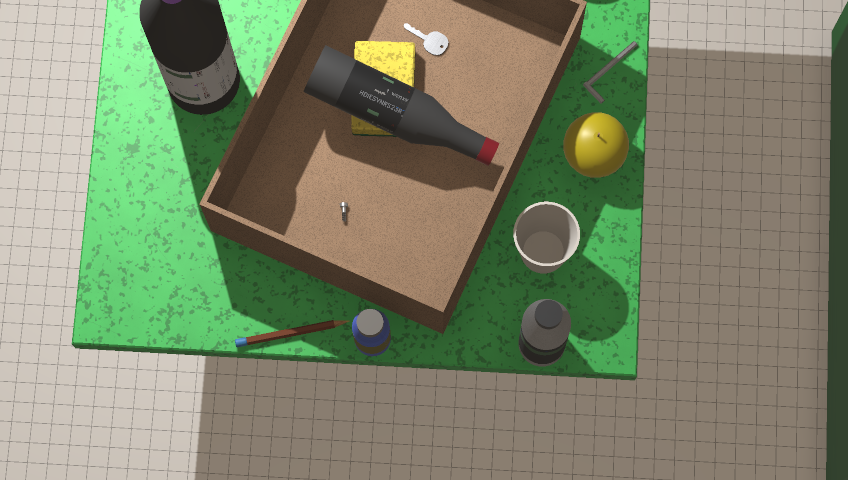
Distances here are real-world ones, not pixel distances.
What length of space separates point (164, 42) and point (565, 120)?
50.8 centimetres

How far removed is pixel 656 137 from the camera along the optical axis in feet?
10.840

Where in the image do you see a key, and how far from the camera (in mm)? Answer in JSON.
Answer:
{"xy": [431, 40], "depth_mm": 2496}

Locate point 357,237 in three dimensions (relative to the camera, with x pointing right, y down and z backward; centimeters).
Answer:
(-7.8, -0.3, -243.9)

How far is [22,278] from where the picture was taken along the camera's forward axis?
3257mm

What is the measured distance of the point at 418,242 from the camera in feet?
7.996

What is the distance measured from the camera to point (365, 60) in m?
2.464

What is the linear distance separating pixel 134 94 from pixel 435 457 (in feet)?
3.060

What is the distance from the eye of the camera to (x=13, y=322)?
3.239 m

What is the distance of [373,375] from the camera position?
3214 mm

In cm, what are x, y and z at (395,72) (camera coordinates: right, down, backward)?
(-3.4, -19.8, -246.0)

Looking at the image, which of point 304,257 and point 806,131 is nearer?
point 304,257

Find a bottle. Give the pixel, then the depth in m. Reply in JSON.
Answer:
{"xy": [392, 106], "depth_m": 2.384}

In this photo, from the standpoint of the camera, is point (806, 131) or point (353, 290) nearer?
point (353, 290)

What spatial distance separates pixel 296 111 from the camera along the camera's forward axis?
247.8 centimetres

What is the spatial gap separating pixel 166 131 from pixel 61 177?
2.832ft

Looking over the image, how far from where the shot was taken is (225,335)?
2.415 meters

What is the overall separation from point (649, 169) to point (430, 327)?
973 mm
